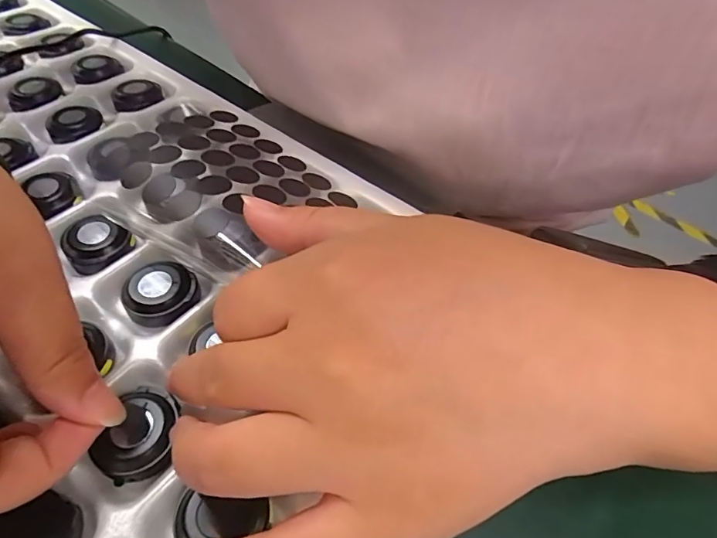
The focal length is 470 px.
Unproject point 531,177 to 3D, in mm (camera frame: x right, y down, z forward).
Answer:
(87, -46, 238)

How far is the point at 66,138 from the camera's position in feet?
0.868

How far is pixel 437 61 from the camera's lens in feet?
0.699

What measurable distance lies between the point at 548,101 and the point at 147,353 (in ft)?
0.625

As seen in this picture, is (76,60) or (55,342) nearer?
(55,342)

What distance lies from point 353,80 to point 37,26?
267 mm

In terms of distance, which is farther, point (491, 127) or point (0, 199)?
point (491, 127)

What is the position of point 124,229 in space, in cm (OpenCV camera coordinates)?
(-11.0, -1.8, 22.0)

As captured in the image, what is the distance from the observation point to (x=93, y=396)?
0.485 ft

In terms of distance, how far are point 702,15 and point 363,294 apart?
15.2 cm

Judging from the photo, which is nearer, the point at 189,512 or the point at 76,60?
the point at 189,512

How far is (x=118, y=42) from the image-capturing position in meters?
0.327

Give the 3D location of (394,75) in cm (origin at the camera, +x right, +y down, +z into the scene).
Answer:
(1.7, -9.2, 22.3)

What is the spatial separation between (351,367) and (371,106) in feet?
0.532

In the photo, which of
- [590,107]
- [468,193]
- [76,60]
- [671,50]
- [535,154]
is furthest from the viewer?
[76,60]

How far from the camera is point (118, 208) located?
233mm

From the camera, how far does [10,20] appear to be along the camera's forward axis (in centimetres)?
33.5

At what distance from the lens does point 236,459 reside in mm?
114

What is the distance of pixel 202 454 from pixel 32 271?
0.072 m

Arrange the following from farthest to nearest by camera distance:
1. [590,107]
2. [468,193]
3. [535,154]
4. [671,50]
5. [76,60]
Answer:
1. [76,60]
2. [468,193]
3. [535,154]
4. [590,107]
5. [671,50]

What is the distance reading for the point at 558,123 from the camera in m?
0.202

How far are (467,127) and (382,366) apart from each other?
0.146 meters

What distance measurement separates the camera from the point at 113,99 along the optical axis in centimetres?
29.3
